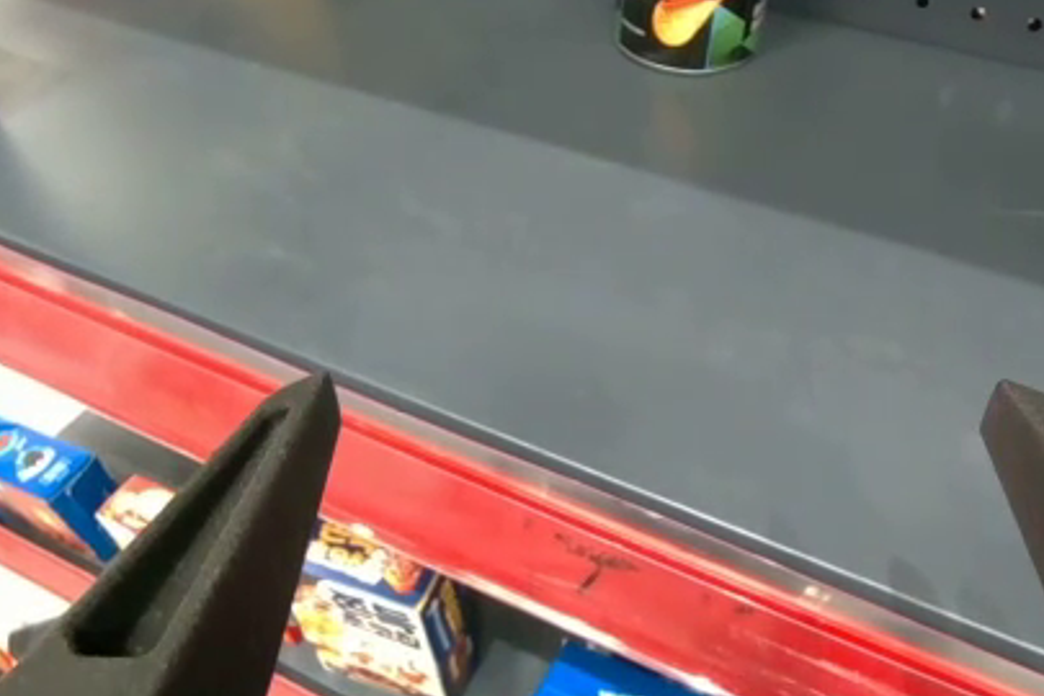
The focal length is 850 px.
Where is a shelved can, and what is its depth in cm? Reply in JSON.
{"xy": [694, 6], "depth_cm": 37.1}
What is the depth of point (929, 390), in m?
0.29
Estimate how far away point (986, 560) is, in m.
0.25
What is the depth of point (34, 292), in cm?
29.5
